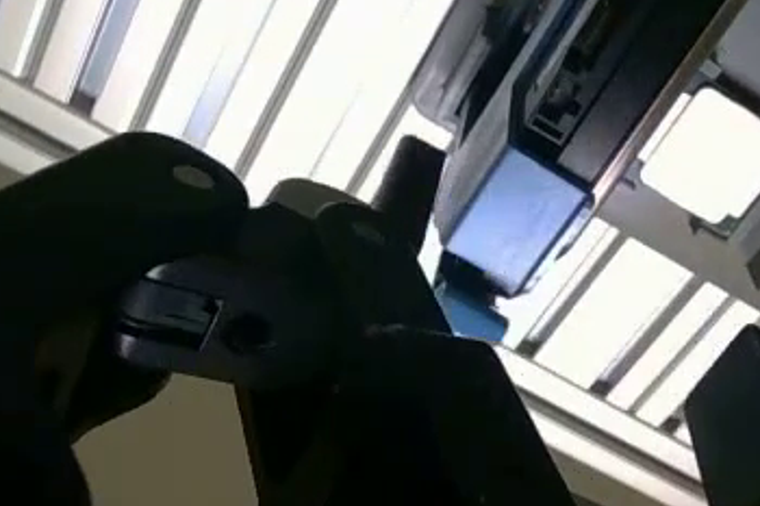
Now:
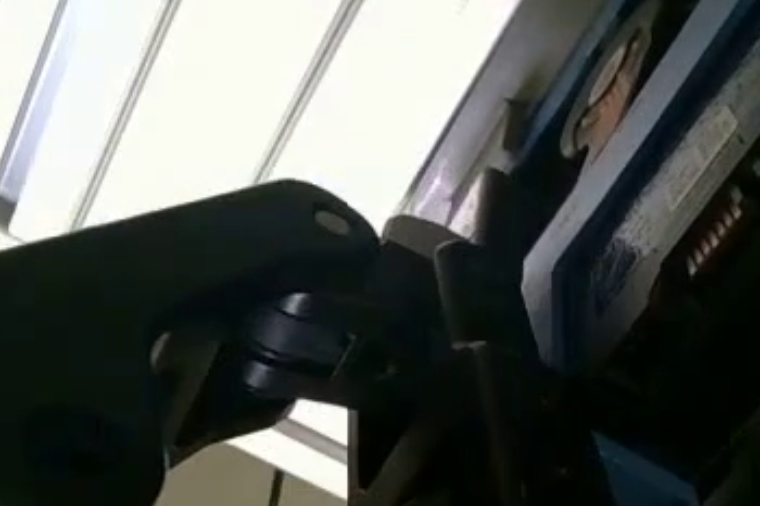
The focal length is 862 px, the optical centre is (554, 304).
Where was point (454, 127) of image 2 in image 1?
[444, 31]
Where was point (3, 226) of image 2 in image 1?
[86, 115]
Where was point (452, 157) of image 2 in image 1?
[444, 52]
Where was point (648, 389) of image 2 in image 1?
[564, 135]
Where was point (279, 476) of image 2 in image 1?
hidden
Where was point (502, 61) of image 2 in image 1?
out of view
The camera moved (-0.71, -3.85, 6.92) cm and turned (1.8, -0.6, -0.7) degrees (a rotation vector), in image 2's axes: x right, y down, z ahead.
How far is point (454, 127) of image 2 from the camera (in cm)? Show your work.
Match in image 1: (444, 31)
Lens distortion: small
With the camera's turn undone = (444, 31) rotated by (-1.8, 0.6, 0.7) degrees = (457, 60)
Parallax in y = 60 - 127 = -67 px
Pixels from centre = 60 - 304 = -244 px
Depth = (focal length * move down - pixels from centre * move ahead) / parallax = (862 * (-3.85) - (-244) * 6.92) / (-67) = (-3318.7 - (-1688.48)) / (-67) = -1630.22 / (-67) = 24.3 cm
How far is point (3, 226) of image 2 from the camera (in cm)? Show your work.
Match in image 1: (86, 115)
Lens distortion: small
With the camera's turn undone = (86, 115) rotated by (-1.8, 0.6, 0.7) degrees = (103, 139)
Parallax in x = 103 - 3 = 100 px
Pixels from centre = 103 - 554 = -451 px
Depth = (focal length * move right - pixels from centre * move ahead) / parallax = (862 * (-0.71) - (-451) * 6.92) / 100 = (-612.02 - (-3120.92)) / 100 = 2508.9 / 100 = 25.1 cm
